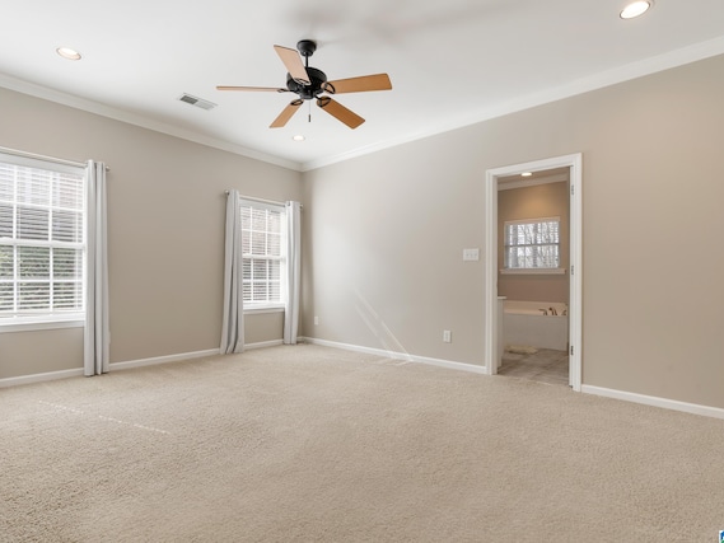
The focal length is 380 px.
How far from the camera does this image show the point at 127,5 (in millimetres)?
2505

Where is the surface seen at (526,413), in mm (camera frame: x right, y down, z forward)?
(1267, 1105, 3045)

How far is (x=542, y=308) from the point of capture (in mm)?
6733

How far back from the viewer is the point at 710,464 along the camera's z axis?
7.45 feet

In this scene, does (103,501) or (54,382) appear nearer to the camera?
(103,501)

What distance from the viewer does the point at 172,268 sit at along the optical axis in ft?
15.1

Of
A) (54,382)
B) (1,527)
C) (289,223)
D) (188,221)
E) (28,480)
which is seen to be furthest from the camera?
(289,223)

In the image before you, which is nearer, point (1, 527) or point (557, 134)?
point (1, 527)

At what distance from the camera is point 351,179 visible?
5.54 meters

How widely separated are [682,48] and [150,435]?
192 inches

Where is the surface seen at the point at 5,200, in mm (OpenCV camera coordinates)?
(-3366, -674, 3474)

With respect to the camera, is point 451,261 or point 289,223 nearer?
point 451,261

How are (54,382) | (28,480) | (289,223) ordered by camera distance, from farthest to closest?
(289,223) → (54,382) → (28,480)

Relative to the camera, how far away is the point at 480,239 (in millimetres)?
4303

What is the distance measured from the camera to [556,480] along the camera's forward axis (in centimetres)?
206

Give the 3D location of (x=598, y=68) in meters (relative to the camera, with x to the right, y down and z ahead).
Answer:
(2.03, -1.76, 3.41)

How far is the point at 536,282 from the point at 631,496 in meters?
5.44

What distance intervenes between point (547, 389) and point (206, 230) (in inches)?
170

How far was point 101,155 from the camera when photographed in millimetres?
4032

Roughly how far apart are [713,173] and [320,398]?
11.8 feet

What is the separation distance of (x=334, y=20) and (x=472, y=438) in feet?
9.92

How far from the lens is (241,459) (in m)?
2.19

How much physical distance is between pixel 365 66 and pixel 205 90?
162 cm
